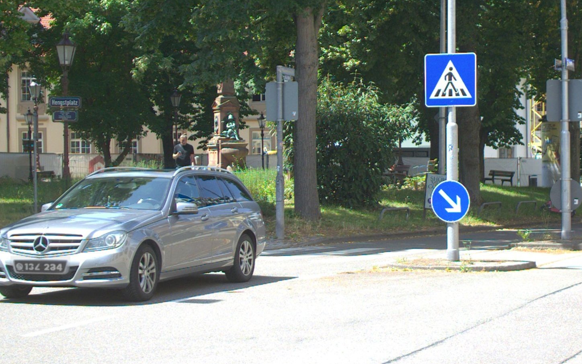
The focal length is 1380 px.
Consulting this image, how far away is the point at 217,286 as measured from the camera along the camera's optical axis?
16.5 meters

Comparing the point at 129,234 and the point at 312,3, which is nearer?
the point at 129,234

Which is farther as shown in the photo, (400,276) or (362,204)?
(362,204)

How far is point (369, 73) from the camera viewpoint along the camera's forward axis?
39261 millimetres

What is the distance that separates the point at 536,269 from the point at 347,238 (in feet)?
26.4

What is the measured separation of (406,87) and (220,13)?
1378cm

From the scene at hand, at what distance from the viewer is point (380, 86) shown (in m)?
38.8

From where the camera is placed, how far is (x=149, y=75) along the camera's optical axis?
179 feet

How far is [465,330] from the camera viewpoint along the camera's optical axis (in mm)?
12348

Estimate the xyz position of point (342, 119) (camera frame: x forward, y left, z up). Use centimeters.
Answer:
(3426, -127, 154)

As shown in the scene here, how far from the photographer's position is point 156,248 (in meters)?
14.9

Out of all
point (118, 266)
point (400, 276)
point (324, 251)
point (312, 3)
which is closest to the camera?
point (118, 266)

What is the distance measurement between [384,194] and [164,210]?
20287 mm

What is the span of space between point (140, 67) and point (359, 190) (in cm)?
2586

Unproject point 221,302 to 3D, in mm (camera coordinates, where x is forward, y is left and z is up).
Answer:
(14336, 723, -1248)

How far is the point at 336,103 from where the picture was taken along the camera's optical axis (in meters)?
35.1

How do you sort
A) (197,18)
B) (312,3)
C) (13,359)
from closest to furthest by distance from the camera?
(13,359) → (312,3) → (197,18)

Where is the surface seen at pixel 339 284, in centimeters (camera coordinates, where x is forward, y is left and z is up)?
(1643, -57, -122)

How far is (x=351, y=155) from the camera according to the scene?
34.5 metres

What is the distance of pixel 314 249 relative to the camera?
24435 millimetres

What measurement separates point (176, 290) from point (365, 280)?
2957mm

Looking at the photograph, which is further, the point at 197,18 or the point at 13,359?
the point at 197,18

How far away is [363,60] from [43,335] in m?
25.7
